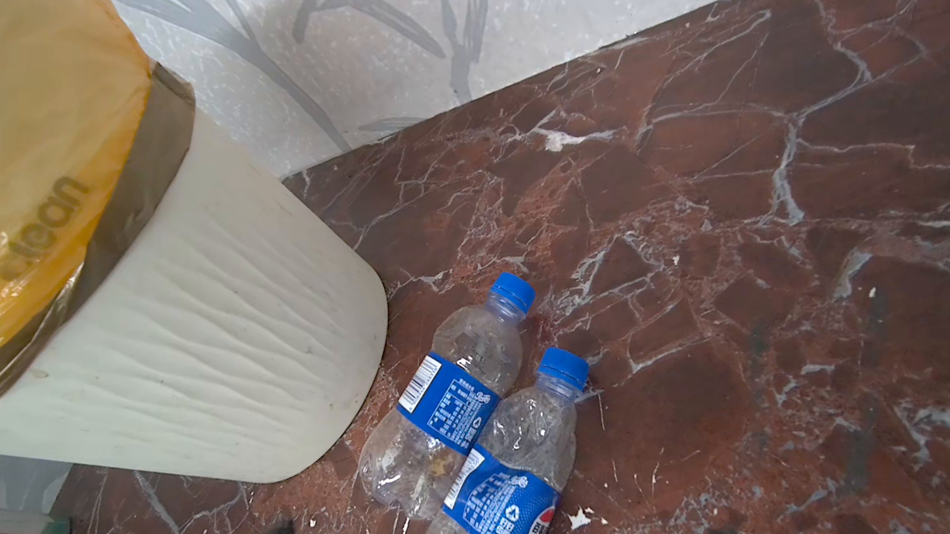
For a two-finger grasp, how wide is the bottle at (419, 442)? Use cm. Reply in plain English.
roughly 5.4 cm
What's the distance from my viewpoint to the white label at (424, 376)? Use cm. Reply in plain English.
About 28.2 cm.
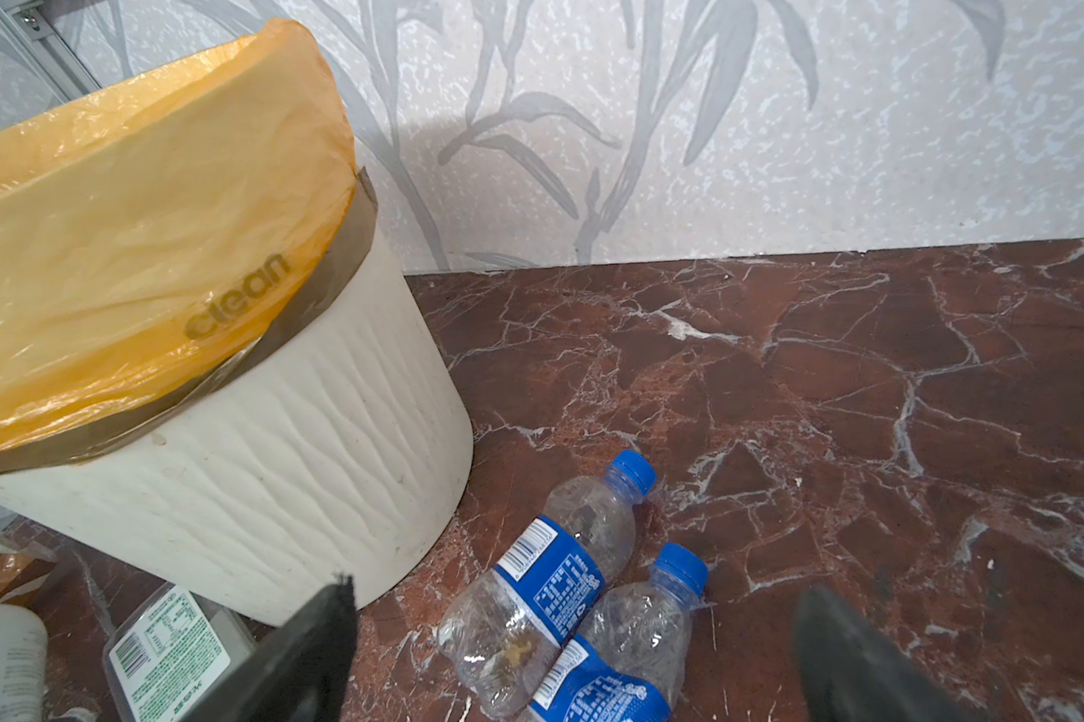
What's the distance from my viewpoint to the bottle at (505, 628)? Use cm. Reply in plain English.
About 26.6 cm.
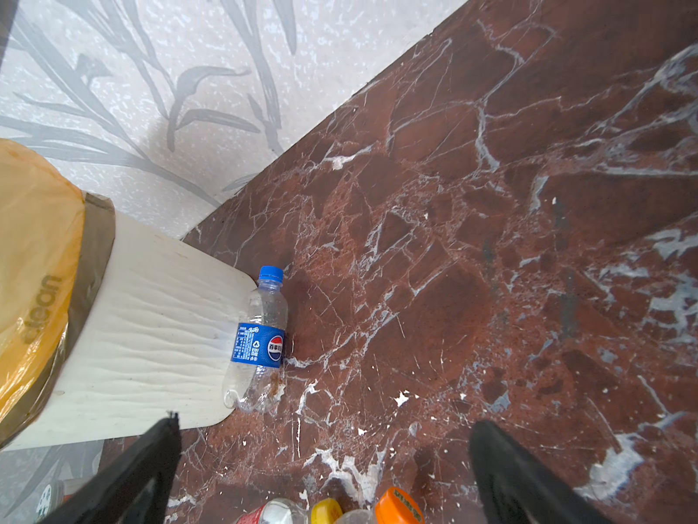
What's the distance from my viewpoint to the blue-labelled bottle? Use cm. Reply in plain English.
About 36.4 cm.
